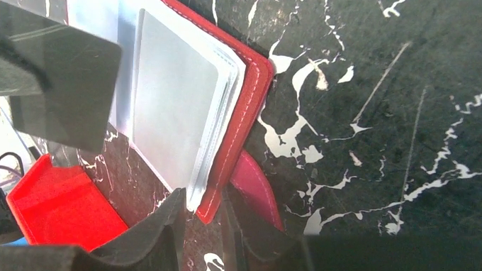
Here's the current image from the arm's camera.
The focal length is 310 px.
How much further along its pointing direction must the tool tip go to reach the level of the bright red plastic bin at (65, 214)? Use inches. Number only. 2.4
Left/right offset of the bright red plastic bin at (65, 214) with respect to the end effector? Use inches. left by 5.1
